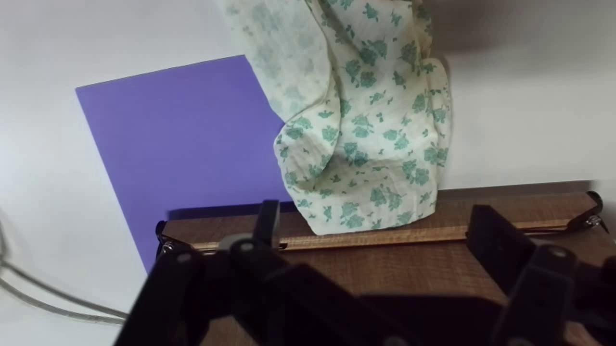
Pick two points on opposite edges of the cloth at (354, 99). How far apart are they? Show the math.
Real size ≈ 13.9 cm
Endpoints: (283, 120), (445, 74)
Size in pixels = √((445 − 283)² + (120 − 74)²) = 168 px
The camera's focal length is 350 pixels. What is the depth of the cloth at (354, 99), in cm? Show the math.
Depth = focal length × real size ÷ size in pixels = 350 × 13.9 ÷ 168 = 29.0 cm
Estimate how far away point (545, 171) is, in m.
0.330
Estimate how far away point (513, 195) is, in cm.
33.6
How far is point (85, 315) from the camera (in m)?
0.400
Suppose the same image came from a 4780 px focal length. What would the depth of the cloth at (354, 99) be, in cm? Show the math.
Depth = focal length × real size ÷ size in pixels = 4780 × 13.9 ÷ 168 = 395.5 cm
